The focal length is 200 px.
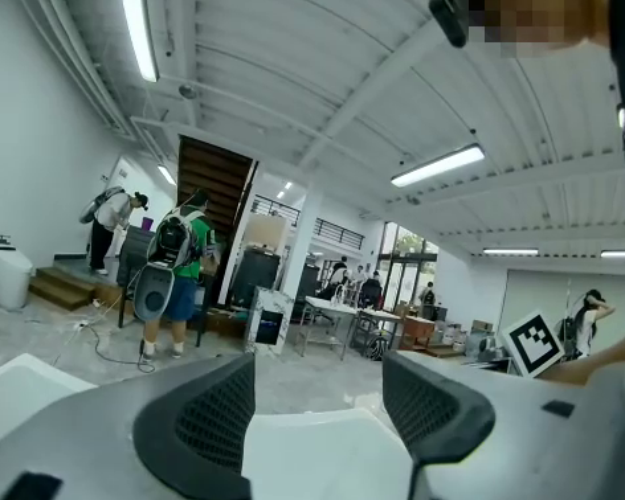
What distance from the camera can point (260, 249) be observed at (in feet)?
10.328

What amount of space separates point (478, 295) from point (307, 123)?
5.690m

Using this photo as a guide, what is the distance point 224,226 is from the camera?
4.360m

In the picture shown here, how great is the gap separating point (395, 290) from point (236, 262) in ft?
12.494

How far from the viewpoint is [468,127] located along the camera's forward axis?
1529 millimetres

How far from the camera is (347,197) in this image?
3469mm

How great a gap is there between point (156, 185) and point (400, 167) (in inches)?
206.16

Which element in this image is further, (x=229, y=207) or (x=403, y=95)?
(x=229, y=207)

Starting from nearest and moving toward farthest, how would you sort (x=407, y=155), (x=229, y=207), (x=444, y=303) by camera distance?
(x=407, y=155) → (x=229, y=207) → (x=444, y=303)

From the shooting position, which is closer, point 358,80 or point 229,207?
point 358,80

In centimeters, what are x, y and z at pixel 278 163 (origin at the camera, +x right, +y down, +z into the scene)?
(-53.7, -137.7, 302.0)

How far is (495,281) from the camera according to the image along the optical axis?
4.091 metres

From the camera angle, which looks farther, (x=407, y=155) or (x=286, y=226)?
(x=286, y=226)

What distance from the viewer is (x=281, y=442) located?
508 mm

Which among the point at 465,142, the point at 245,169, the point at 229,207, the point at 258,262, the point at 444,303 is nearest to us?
the point at 465,142

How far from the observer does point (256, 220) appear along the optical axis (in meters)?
4.617

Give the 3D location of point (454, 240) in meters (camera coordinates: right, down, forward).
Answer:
(3.296, -0.258, 4.035)

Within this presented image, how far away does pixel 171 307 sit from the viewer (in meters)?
1.511

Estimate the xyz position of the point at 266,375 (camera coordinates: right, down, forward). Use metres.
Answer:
(-0.497, 1.336, 1.890)

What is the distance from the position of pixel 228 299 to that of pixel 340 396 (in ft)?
6.890

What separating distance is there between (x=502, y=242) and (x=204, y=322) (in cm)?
576.8

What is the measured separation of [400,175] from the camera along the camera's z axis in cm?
227.5

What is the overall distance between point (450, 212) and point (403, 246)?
1679 mm
